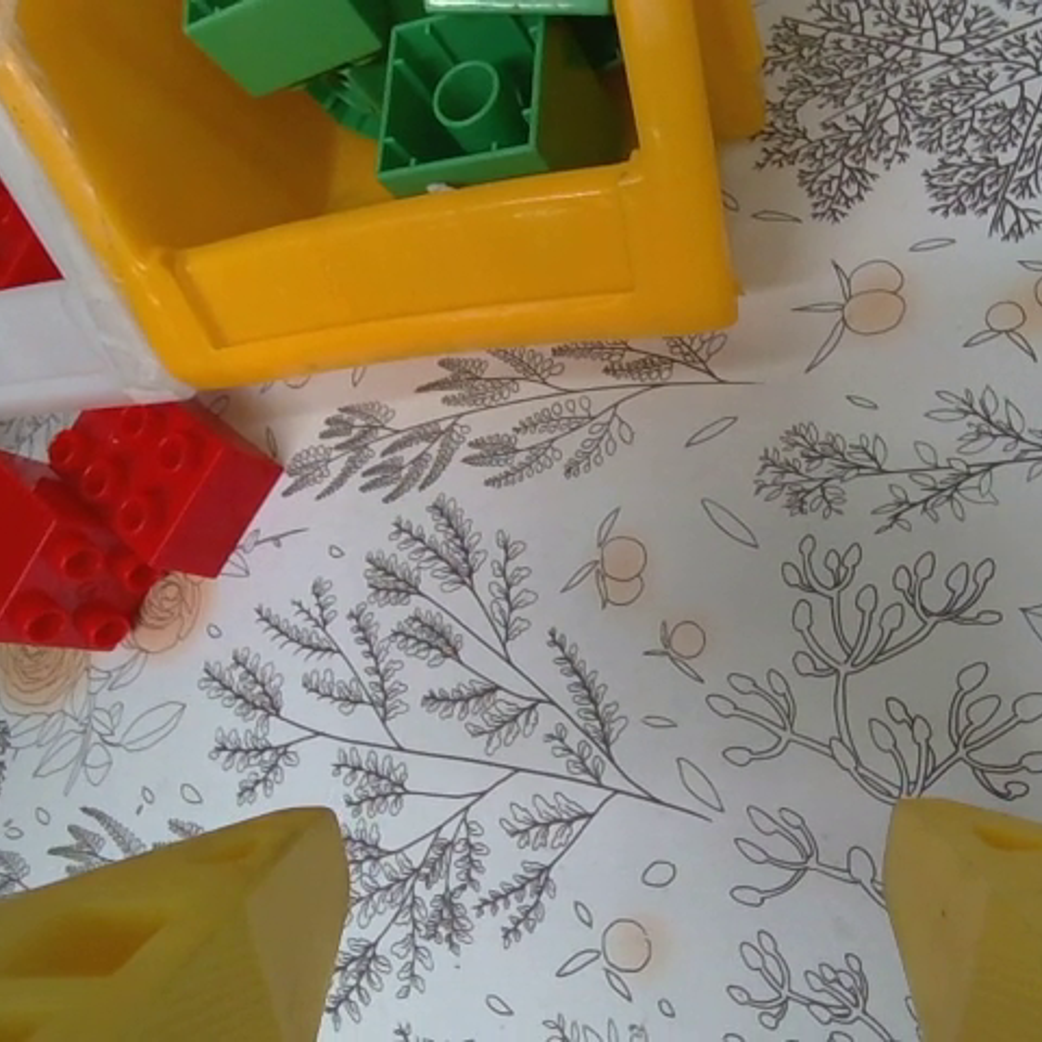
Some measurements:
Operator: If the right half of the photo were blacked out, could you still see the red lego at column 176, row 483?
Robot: yes
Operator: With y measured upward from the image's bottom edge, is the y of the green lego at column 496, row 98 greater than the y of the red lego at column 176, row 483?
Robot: yes
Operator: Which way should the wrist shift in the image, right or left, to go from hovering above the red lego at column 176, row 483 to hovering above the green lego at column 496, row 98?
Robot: right
